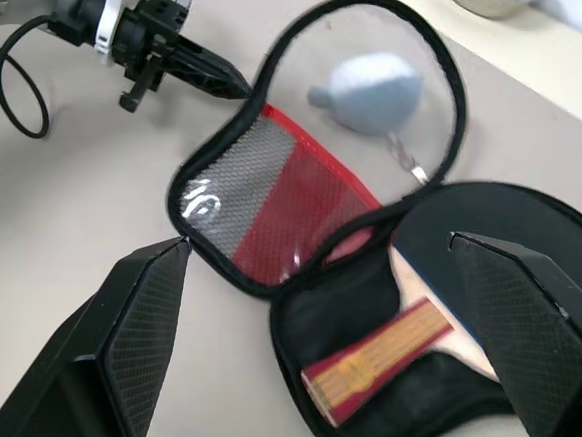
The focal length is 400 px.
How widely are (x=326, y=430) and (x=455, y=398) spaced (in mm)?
83

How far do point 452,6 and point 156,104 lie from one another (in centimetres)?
47.2

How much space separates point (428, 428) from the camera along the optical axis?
231 millimetres

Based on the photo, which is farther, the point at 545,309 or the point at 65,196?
the point at 65,196

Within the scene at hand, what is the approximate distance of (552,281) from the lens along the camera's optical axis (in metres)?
0.07

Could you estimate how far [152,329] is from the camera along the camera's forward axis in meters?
0.08

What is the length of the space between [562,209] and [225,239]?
0.29m

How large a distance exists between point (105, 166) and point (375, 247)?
8.71 inches

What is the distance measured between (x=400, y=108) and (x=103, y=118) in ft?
0.86

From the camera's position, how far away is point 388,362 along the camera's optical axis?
245 mm

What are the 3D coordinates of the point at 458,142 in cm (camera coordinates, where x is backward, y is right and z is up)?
(-33.7, 14.3, 6.4)

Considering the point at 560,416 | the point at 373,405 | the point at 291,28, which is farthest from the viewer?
the point at 291,28

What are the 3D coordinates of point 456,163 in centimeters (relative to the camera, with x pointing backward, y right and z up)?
(-36.4, 15.2, 5.0)

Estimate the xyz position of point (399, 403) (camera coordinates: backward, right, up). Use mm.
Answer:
(-234, 64, -109)

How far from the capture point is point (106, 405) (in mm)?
63

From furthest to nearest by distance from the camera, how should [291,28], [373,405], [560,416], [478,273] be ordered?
[291,28]
[373,405]
[478,273]
[560,416]

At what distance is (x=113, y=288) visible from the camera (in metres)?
0.07

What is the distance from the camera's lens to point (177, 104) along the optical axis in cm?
36.0

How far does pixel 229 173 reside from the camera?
0.999ft

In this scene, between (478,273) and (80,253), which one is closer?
(478,273)

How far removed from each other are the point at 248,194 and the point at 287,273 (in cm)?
6.9

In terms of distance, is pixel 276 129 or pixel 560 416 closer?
pixel 560 416

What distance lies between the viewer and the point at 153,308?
0.08 metres
